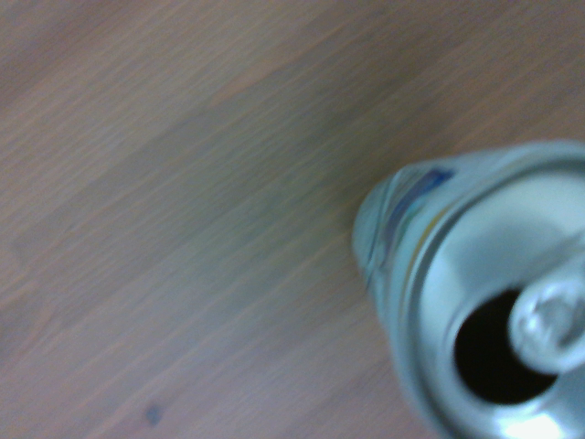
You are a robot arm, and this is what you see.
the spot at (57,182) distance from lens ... 26 cm
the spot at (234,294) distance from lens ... 26 cm
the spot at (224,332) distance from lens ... 26 cm
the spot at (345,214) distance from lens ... 25 cm
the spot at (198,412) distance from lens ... 26 cm
